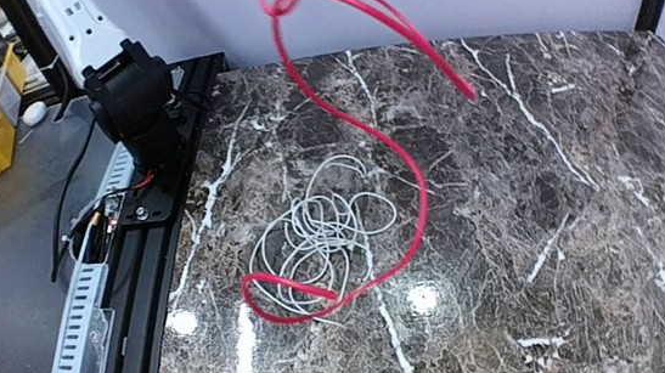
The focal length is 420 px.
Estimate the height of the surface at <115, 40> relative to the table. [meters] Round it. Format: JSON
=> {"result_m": 0.17}
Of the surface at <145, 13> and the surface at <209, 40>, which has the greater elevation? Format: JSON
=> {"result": "surface at <145, 13>"}
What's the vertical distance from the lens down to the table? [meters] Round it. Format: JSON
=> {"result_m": 0.32}
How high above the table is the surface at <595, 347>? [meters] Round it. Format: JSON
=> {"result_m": 0.00}
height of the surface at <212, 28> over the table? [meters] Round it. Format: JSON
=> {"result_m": 0.04}
